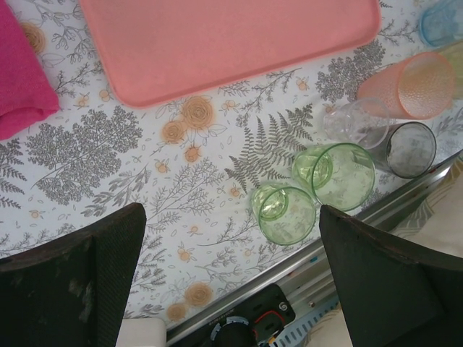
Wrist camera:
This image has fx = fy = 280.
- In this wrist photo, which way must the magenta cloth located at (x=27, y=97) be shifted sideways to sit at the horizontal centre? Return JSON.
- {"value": "right"}
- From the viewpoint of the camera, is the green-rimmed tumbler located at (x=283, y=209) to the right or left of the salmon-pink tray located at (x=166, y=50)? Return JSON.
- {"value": "right"}
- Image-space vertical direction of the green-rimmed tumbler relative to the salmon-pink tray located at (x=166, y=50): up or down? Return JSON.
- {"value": "down"}
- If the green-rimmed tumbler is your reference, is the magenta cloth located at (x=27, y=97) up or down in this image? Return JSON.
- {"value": "up"}
